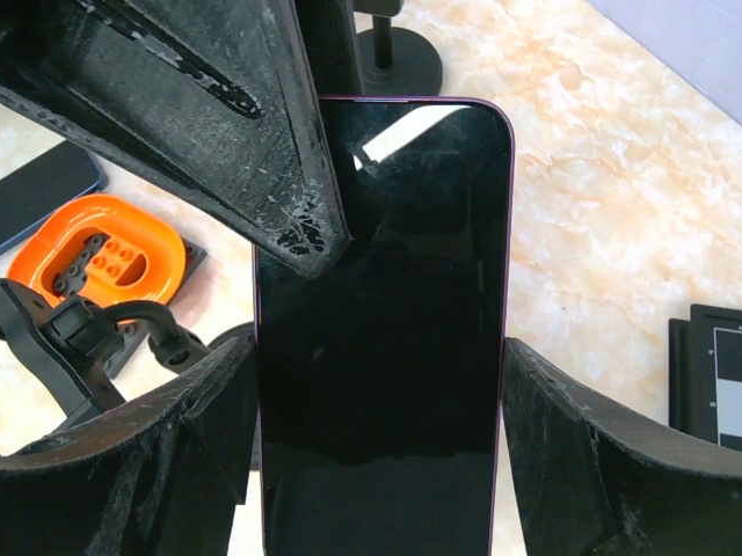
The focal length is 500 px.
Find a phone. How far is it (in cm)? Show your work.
Location: (382, 333)
Edge pixels: (256, 321), (502, 334)
Size in the image = sqrt((502 - 256)^2 + (334 - 321)^2) = 246 px
Physical size: about 6.8 cm
Distance from the camera = focal length * physical size / size in the image = 500 * 6.8 / 246 = 13.8 cm
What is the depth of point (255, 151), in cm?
10.2
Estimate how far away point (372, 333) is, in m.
0.138
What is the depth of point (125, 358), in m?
0.402
